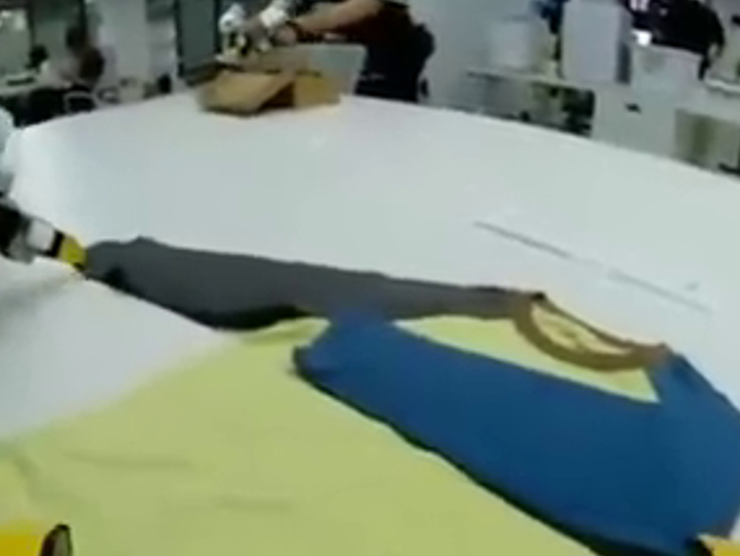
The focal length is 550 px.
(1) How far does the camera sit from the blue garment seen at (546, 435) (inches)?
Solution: 11.9 in
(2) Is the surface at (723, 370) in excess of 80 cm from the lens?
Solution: no
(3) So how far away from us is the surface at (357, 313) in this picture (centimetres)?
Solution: 43.0 cm
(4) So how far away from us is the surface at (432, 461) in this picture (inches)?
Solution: 11.4 in
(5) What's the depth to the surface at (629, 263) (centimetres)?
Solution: 53.4 cm
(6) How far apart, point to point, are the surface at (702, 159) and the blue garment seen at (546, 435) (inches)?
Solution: 110.0 in
